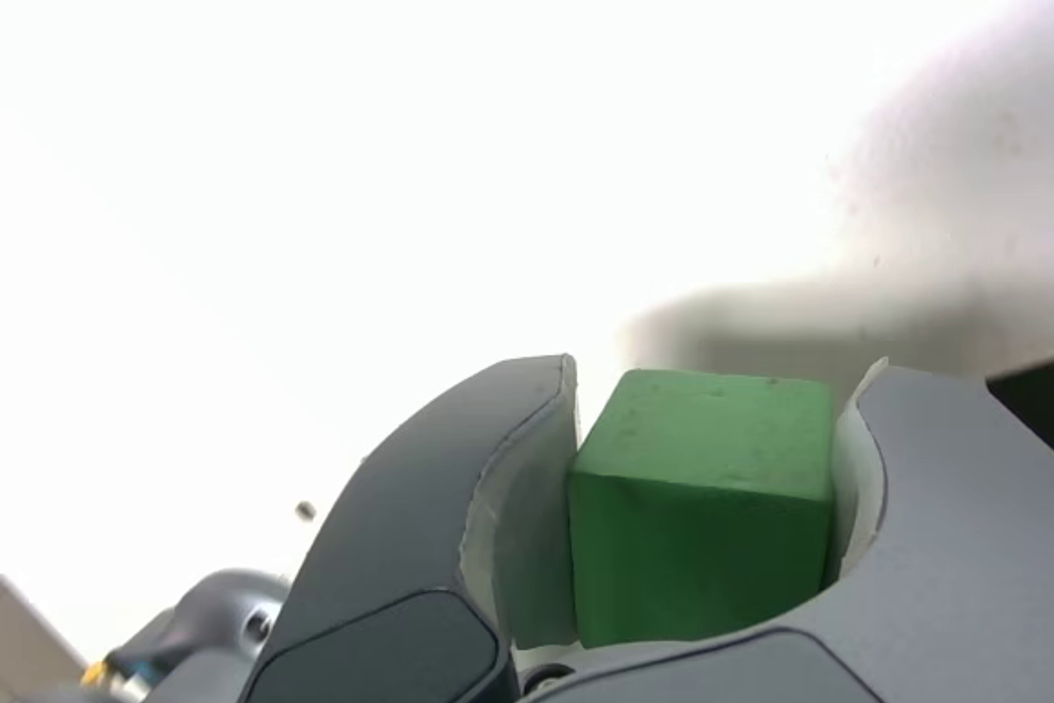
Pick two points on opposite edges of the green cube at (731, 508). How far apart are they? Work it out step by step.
Real size ~ 3.9 cm
Opposite edges: (570, 508), (832, 508)
Size in the image = 832 - 570 = 262 px
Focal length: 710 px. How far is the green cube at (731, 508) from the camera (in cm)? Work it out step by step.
Depth = focal length * real size / size in the image = 710 * 3.9 / 262 = 10.6 cm
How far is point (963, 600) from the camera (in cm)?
6.4
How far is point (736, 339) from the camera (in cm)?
18.8
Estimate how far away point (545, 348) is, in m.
0.208
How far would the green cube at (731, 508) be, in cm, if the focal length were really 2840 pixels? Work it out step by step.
Depth = focal length * real size / size in the image = 2840 * 3.9 / 262 = 42.3 cm
